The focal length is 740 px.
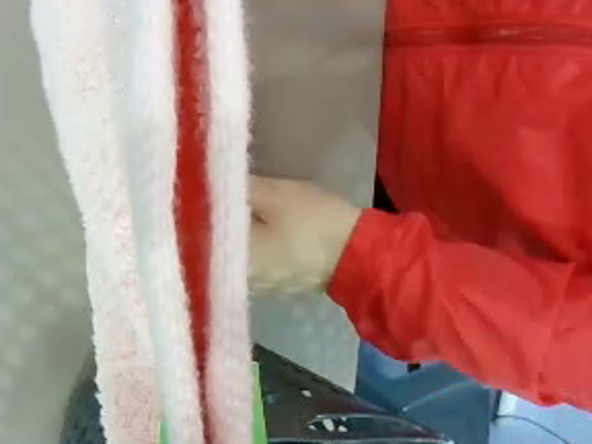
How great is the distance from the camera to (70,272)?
50.4 centimetres

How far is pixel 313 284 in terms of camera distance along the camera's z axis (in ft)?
1.584

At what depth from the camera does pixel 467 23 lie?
510mm

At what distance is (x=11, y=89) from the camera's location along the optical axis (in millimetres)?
456

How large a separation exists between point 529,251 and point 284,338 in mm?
213

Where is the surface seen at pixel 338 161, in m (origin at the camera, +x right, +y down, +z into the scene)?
(0.034, -0.048, 0.591)

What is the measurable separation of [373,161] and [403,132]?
0.116ft

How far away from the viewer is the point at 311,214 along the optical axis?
18.40 inches

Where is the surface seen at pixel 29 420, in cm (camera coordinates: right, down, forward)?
(-19.5, 14.9, 51.3)

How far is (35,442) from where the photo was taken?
52.0 cm

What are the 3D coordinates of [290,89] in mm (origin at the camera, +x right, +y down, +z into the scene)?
(-3, -100, 556)

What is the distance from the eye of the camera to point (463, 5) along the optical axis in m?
0.510

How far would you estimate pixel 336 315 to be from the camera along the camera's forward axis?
625 mm

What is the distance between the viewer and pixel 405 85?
0.577 meters
